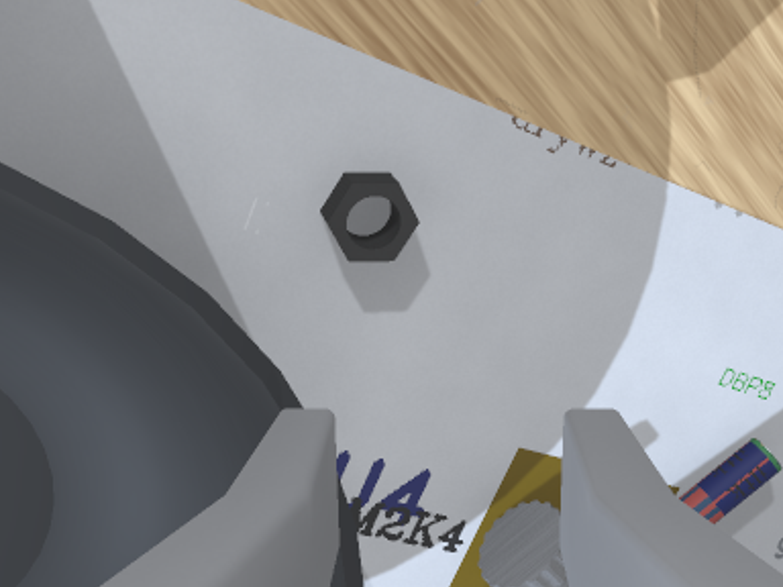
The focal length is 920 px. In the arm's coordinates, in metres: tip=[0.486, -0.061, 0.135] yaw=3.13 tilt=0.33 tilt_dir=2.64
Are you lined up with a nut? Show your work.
Nut: pixel (380, 239)
Going straight down, the gripper lands at: (354, 301)
Gap right in the image ≈ 0.006 m
Gap up in the image ≈ 0.014 m
Image right, in the arm's axes = (cos(yaw), sin(yaw)) = (cos(3.13), sin(3.13)) = (-1.000, 0.012)
Image up, in the arm's axes = (-sin(yaw), cos(yaw)) = (-0.012, -1.000)
Move = gap right × image right + gap up × image up = 0.006 × (-1.000, 0.012) + 0.014 × (-0.012, -1.000) = (-0.006, -0.014) m
Target = tip + move = (0.486, -0.061) + (-0.006, -0.014) = (0.480, -0.075) m
Length of the move = √((-0.006)² + (-0.014)²) = 0.015 m
Lined up (within 0.02 m)? 0.015 < 0.02, so yes
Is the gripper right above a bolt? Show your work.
Bolt: pixel (527, 557)
Going straight down, the gripper lands at: (354, 301)
Gap right in the image ≈ 0.035 m
Gap up in the image ≈ -0.063 m
Image right, in the arm's axes = (cos(yaw), sin(yaw)) = (cos(3.13), sin(3.13)) = (-1.000, 0.012)
Image up, in the arm's axes = (-sin(yaw), cos(yaw)) = (-0.012, -1.000)
Move = gap right × image right + gap up × image up = 0.035 × (-1.000, 0.012) + (-0.063) × (-0.012, -1.000) = (-0.034, 0.063) m
Target = tip + move = (0.486, -0.061) + (-0.034, 0.063) = (0.452, 0.002) m
Length of the move = √((-0.034)² + 0.063²) = 0.072 m
Lined up (within 0.02 m)? 0.072 ≥ 0.02, so no
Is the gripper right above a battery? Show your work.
Battery: pixel (733, 482)
Going straight down, the gripper lands at: (354, 301)
Gap right in the image ≈ 0.094 m
Gap up in the image ≈ -0.058 m
Image right, in the arm's axes = (cos(yaw), sin(yaw)) = (cos(3.13), sin(3.13)) = (-1.000, 0.012)
Image up, in the arm's axes = (-sin(yaw), cos(yaw)) = (-0.012, -1.000)
Move = gap right × image right + gap up × image up = 0.094 × (-1.000, 0.012) + (-0.058) × (-0.012, -1.000) = (-0.093, 0.059) m
Target = tip + move = (0.486, -0.061) + (-0.093, 0.059) = (0.393, -0.002) m
Length of the move = √((-0.093)² + 0.059²) = 0.110 m
Lined up (within 0.02 m)? 0.110 ≥ 0.02, so no
